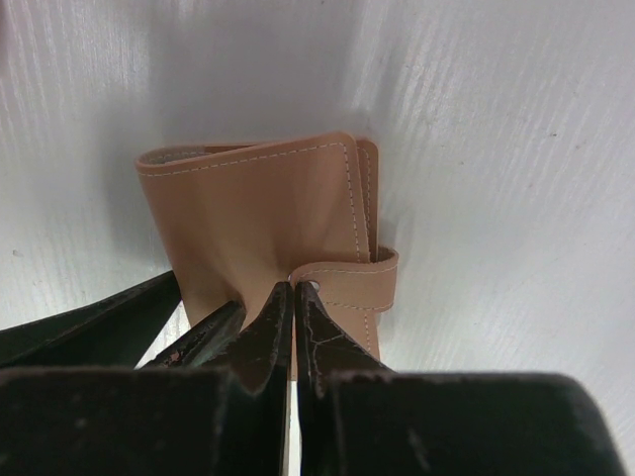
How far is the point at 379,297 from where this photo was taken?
16.2cm

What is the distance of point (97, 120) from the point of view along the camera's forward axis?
0.145m

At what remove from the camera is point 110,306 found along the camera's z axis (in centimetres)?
13.8

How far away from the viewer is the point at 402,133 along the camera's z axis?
0.467ft

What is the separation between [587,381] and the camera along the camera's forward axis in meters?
0.197

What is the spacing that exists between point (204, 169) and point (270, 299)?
4.6 cm

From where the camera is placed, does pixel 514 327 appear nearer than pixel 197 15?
No

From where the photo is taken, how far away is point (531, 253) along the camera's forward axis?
0.163 meters

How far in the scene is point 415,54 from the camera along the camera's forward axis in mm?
129

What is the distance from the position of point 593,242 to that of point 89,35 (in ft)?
0.598

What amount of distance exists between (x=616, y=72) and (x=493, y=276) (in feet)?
0.252

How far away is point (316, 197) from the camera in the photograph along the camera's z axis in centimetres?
14.0

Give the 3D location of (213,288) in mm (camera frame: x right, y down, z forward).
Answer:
(-39, 19, 162)

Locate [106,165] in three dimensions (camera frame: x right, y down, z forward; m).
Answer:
(-0.076, -0.026, 0.153)

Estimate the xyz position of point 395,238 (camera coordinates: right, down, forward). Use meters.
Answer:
(0.029, 0.000, 0.163)

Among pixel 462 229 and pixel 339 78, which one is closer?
pixel 339 78

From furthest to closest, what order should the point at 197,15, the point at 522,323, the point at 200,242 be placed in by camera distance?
the point at 522,323 > the point at 200,242 > the point at 197,15

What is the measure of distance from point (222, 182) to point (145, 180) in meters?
0.026

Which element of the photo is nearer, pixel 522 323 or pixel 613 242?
pixel 613 242

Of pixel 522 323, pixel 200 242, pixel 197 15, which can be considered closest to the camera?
pixel 197 15

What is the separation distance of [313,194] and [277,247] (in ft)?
0.078

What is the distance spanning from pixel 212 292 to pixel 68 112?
0.080 m

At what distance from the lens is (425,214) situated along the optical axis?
15.7 cm
